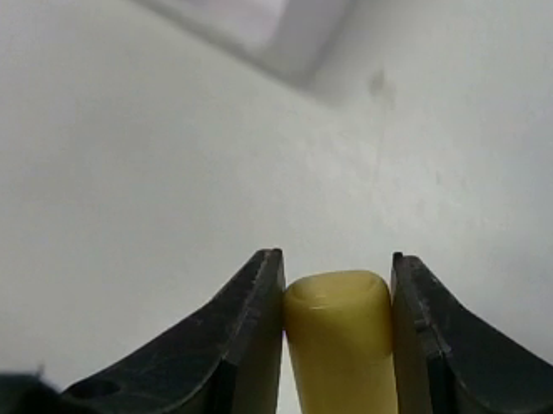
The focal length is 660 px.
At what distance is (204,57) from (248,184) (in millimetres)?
78

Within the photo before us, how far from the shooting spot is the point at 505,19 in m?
0.324

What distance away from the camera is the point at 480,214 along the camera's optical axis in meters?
0.321

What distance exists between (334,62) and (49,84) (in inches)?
6.93

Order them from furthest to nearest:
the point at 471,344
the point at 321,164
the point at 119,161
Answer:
the point at 119,161 > the point at 321,164 > the point at 471,344

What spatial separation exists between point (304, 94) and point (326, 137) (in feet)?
0.089

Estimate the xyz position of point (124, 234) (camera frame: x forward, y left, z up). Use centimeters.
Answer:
(38.0, 8.5, -1.5)

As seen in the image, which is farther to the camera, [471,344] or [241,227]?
[241,227]

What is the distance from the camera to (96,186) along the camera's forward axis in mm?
389

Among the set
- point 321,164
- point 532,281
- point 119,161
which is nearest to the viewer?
point 532,281

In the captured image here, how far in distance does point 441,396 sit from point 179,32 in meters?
0.344

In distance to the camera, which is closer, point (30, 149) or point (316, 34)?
point (316, 34)

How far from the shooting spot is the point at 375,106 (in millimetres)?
342

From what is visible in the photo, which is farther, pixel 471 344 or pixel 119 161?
pixel 119 161

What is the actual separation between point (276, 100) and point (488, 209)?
12.7cm

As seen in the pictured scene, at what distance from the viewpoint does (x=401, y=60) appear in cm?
34.0

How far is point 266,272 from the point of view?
12.8cm

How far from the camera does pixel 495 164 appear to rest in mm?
321

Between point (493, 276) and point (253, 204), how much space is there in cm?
13.1

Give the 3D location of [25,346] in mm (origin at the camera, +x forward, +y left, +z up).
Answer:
(393, 142, -79)

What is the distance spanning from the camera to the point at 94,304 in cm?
38.2

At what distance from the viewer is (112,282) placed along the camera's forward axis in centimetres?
38.0

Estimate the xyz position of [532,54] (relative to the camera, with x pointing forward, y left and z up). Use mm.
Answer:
(319, -129, 77)
